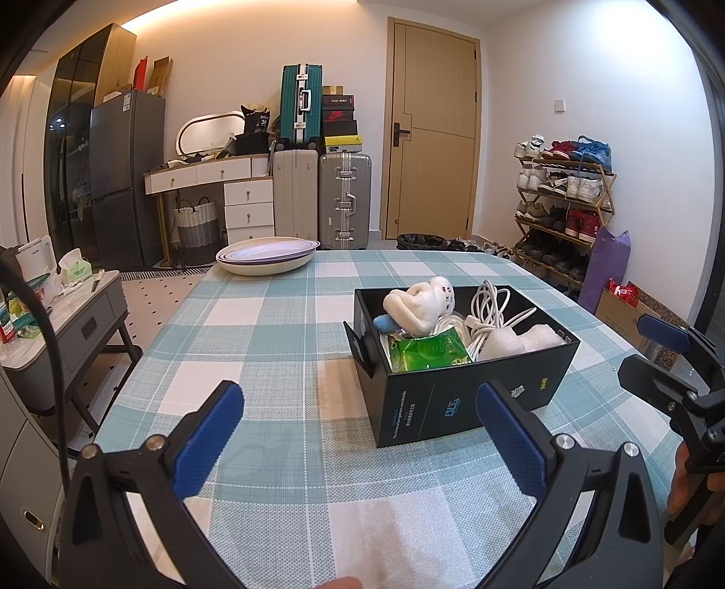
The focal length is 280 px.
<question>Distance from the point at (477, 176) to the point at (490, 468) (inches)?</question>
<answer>105.7 in</answer>
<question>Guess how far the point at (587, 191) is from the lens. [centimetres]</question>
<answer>98.1 cm</answer>
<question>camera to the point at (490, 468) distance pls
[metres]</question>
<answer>0.163 m</answer>
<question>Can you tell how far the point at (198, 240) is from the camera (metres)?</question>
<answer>1.736 m</answer>
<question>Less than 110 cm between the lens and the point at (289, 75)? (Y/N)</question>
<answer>N</answer>
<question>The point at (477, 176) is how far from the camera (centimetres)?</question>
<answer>227.8 cm</answer>
